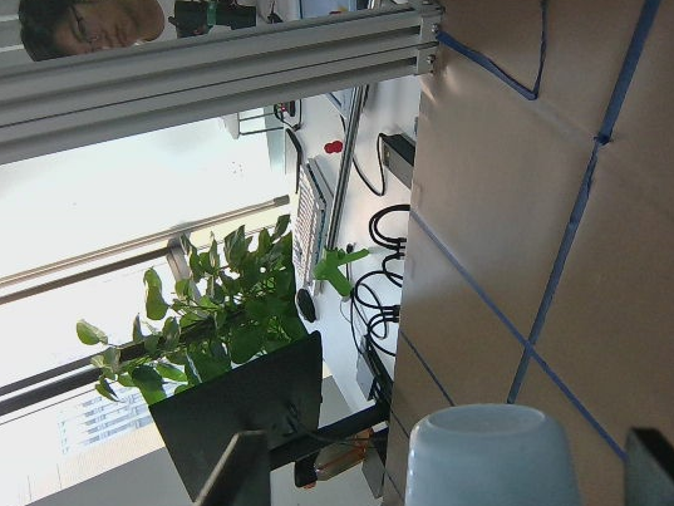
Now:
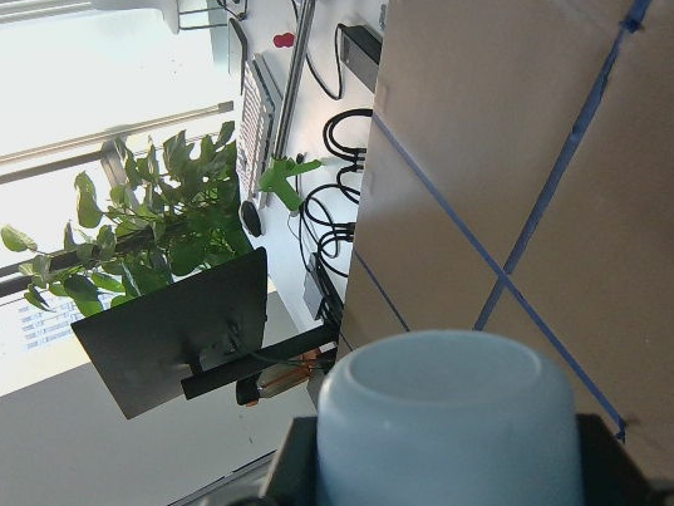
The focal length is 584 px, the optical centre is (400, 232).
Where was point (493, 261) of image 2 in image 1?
[519, 334]
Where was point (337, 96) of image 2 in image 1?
[380, 193]
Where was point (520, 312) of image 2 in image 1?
[545, 378]
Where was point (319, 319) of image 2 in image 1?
[371, 399]
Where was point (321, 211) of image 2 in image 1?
[370, 295]
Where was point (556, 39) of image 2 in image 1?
[549, 149]
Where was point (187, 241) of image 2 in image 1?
[246, 329]
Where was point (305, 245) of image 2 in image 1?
[356, 328]
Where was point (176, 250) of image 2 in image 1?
[235, 338]
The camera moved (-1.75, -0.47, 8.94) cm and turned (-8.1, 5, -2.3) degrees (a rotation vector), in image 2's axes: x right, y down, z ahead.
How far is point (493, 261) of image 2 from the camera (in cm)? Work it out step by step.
Same point in image 1: (519, 334)
Lens distortion: small
Corrected for the turn = (519, 334) rotated by (8.1, -5, 2.3) degrees = (463, 253)
Parallax in x = 463 - 493 = -30 px
Pixels from centre = 463 - 400 = 63 px
Depth = (focal length * move right - pixels from centre * move ahead) / parallax = (584 * (-1.75) - 63 * 8.94) / (-30) = (-1022 - 563.22) / (-30) = -1585.22 / (-30) = 52.8 cm
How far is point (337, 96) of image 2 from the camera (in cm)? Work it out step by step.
Same point in image 1: (380, 193)
Lens distortion: small
Corrected for the turn = (380, 193) rotated by (8.1, -5, 2.3) degrees = (331, 106)
Parallax in y = 106 - 96 = 10 px
Pixels from centre = 106 - 232 = -126 px
Depth = (focal length * move down - pixels from centre * move ahead) / parallax = (584 * (-0.47) - (-126) * 8.94) / 10 = (-274.48 - (-1126.44)) / 10 = 851.96 / 10 = 85.2 cm
